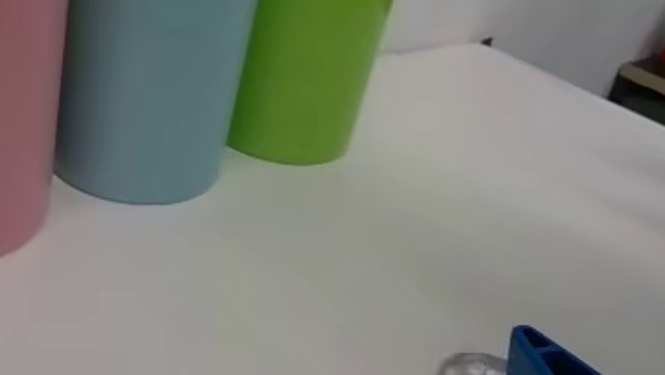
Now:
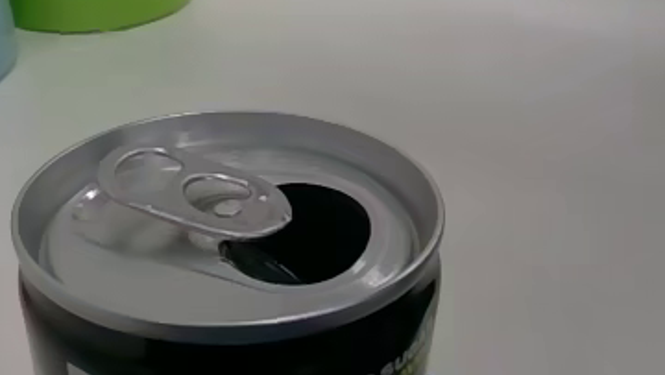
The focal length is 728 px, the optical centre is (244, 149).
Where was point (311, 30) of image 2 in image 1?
[435, 205]
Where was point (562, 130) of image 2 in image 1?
[603, 349]
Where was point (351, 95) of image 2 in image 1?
[458, 274]
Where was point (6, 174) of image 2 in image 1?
[218, 271]
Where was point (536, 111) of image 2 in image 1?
[588, 328]
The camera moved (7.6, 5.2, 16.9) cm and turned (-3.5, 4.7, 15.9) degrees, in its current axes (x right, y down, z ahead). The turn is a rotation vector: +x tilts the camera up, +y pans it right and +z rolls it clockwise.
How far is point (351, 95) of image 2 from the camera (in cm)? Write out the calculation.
In image 1: (458, 274)
Lens distortion: small
Corrected for the turn = (458, 274) rotated by (3.5, -4.7, -15.9) degrees = (413, 174)
Shift in y = 174 - 95 = 79 px
Pixels from centre = 174 - 149 = 25 px
Depth = (focal length * move down - pixels from centre * move ahead) / shift = (728 * 5.2 - 25 * 16.9) / 79 = (3785.6 - 422.5) / 79 = 3363.1 / 79 = 42.6 cm
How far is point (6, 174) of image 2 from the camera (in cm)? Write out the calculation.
In image 1: (218, 271)
Lens distortion: small
Corrected for the turn = (218, 271) rotated by (3.5, -4.7, -15.9) degrees = (187, 237)
Shift in x = 187 - 6 = 181 px
Pixels from centre = 187 - 244 = -57 px
Depth = (focal length * move right - pixels from centre * move ahead) / shift = (728 * 7.6 - (-57) * 16.9) / 181 = (5532.8 - (-963.3)) / 181 = 6496.1 / 181 = 35.9 cm
